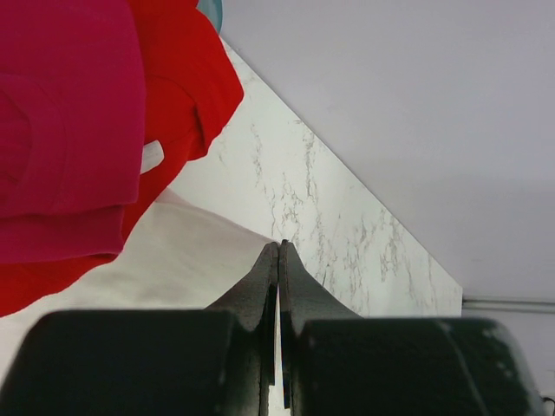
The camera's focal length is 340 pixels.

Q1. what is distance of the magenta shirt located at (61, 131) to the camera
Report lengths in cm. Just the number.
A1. 18.7

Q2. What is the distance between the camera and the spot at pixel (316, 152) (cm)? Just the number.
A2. 52.7

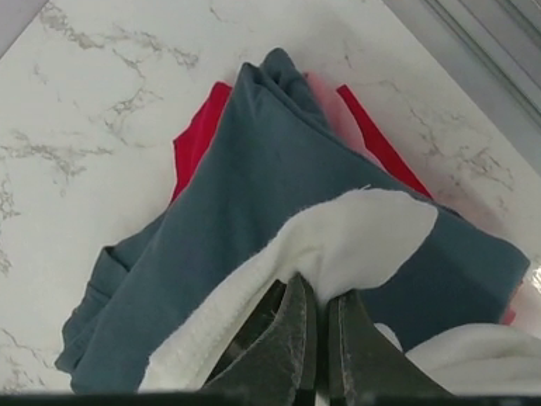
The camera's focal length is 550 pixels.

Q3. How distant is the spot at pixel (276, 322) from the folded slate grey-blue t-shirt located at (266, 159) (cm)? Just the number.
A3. 19.0

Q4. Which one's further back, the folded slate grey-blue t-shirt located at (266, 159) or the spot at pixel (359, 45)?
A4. spot at pixel (359, 45)

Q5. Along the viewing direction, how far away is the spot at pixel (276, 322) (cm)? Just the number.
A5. 11.2

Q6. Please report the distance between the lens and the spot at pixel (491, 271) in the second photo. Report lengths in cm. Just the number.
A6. 26.0

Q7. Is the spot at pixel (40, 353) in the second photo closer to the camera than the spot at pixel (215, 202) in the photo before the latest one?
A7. No.

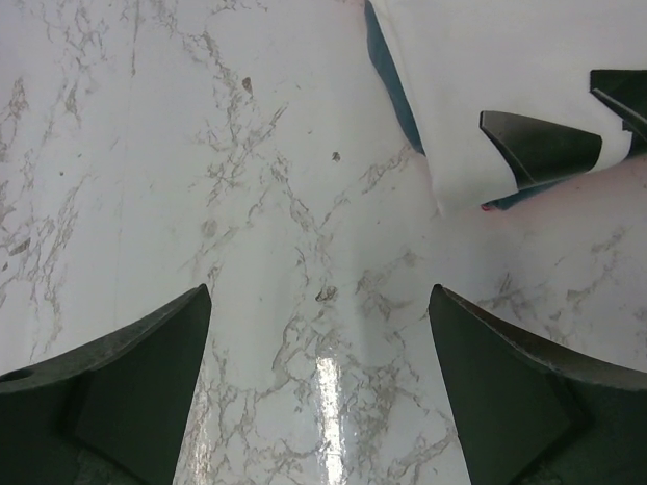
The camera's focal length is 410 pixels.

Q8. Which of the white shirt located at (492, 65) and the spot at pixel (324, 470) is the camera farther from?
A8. spot at pixel (324, 470)

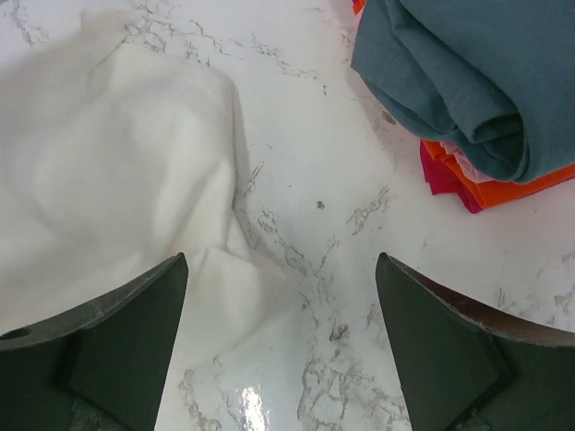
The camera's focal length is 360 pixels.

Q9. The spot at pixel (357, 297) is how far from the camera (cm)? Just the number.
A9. 21.9

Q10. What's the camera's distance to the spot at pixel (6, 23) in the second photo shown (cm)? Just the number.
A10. 45.7

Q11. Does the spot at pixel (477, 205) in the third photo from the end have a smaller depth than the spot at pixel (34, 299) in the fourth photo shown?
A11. No.

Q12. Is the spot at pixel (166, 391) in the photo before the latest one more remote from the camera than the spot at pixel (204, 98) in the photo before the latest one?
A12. No.

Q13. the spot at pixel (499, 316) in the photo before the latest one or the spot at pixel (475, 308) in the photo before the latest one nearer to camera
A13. spot at pixel (475, 308) in the photo before the latest one

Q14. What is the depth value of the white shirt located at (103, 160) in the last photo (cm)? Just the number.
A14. 30.7

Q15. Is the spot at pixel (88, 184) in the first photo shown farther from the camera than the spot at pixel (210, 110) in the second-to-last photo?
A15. No.

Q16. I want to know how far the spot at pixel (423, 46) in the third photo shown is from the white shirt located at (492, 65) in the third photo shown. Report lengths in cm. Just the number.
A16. 2.6

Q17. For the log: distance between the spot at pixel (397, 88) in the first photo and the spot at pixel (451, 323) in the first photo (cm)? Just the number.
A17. 43.5

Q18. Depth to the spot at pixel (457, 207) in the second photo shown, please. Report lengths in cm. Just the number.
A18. 33.8

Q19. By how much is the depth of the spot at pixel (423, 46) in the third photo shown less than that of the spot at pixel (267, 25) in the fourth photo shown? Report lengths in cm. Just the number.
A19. 17.1

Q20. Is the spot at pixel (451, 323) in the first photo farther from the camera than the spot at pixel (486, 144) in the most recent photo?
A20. No.

